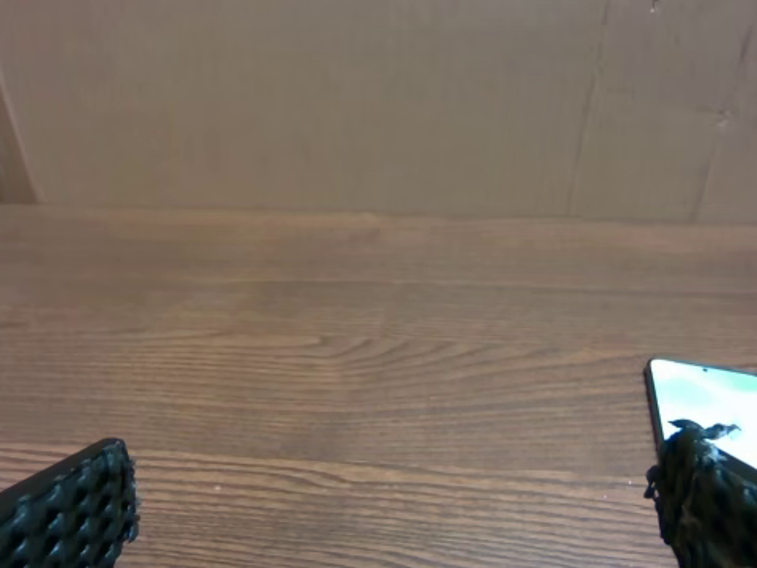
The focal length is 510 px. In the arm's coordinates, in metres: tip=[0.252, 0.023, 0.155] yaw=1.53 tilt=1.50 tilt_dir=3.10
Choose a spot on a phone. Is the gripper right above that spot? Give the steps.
Phone: pixel (707, 395)
Where the gripper would land: below the image
Gap right in the image ≈ 0.218 m
Gap up in the image ≈ 0.191 m
Image right, in the arm's axes = (cos(yaw), sin(yaw)) = (cos(1.53), sin(1.53)) = (0.041, 0.999)
Image up, in the arm's axes = (-sin(yaw), cos(yaw)) = (-0.999, 0.041)
Move = gap right × image right + gap up × image up = 0.218 × (0.041, 0.999) + 0.191 × (-0.999, 0.041) = (-0.182, 0.226) m
Goal = tip + move = (0.252, 0.023) + (-0.182, 0.226) = (0.070, 0.249) m
Length of the move = √((-0.182)² + 0.226²) = 0.290 m
Lined up (within 0.02 m)? 0.290 ≥ 0.02, so no
